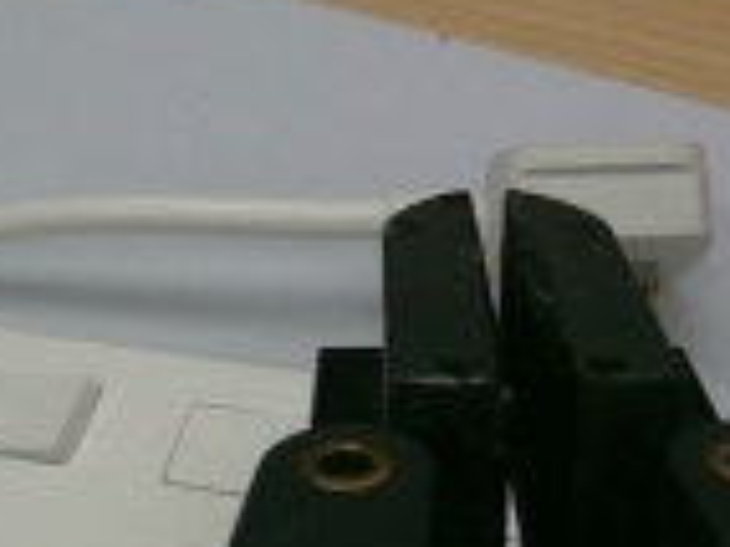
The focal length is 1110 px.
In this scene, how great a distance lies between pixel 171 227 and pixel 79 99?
78mm

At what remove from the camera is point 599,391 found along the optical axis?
75 millimetres

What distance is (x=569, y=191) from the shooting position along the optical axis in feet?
0.564

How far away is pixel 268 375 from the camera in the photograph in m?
0.167

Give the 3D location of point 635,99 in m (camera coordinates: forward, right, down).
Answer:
(0.237, 0.059, -0.038)

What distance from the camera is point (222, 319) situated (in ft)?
0.680

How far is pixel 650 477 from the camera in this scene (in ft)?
0.248

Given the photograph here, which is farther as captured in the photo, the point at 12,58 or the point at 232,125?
the point at 12,58

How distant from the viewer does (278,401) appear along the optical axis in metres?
0.163

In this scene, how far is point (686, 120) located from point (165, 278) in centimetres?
11.2

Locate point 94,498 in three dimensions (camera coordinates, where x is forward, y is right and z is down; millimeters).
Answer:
(154, -37, 31)

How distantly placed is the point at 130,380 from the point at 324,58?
115mm

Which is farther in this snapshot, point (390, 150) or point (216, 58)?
point (216, 58)

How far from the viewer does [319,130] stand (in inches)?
9.49

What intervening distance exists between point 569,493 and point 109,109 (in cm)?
19.7

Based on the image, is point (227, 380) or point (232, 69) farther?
point (232, 69)

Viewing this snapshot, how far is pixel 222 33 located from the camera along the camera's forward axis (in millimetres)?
269

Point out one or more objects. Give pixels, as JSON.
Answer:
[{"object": "white plug", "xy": [599, 201]}]
